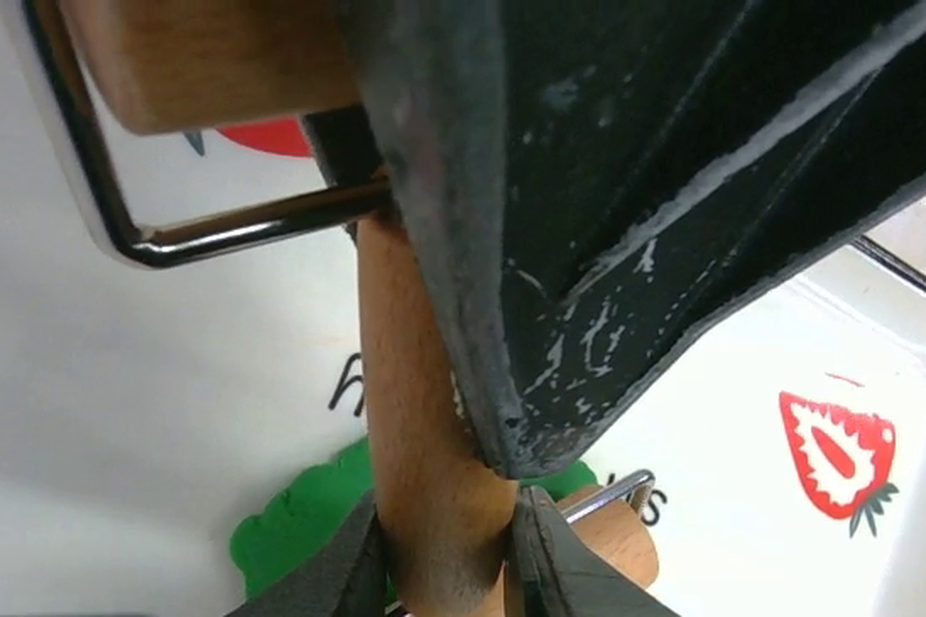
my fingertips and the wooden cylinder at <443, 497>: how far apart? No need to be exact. 0.04 m
